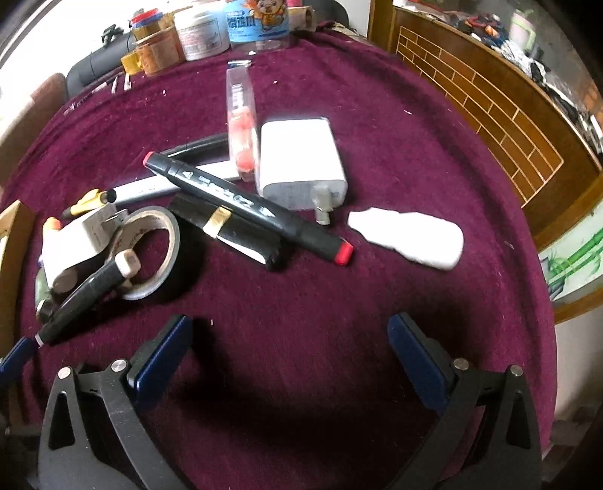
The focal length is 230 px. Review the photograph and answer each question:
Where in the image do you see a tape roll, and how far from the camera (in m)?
(151,253), 0.132 m

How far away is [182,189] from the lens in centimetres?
12.7

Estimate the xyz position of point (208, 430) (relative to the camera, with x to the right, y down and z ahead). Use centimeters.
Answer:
(-4.2, 9.6, 8.8)

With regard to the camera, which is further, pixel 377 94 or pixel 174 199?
pixel 377 94

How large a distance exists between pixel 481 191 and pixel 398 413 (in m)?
0.17

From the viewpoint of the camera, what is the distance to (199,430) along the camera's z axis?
8.7 cm

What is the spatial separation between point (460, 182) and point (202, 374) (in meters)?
0.22

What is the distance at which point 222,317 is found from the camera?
115 millimetres

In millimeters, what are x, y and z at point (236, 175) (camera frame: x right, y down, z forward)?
(-33, -44, 134)

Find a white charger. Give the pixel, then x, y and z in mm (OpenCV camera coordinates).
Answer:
[298,162], at (5, -46, 121)

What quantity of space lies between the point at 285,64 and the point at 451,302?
0.31 metres

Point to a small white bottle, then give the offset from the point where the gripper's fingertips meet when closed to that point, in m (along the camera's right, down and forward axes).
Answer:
(411,239), offset (0.061, -0.040, -0.022)

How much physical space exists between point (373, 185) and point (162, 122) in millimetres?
220

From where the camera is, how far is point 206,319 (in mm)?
114

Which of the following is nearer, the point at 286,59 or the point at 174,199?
the point at 174,199

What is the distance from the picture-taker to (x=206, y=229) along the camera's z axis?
0.12 metres

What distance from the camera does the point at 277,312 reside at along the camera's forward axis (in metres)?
0.12

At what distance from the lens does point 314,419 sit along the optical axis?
91 millimetres

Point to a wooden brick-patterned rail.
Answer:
(490, 113)

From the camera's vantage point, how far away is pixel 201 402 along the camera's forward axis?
95 millimetres

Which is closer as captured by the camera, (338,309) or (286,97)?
(338,309)
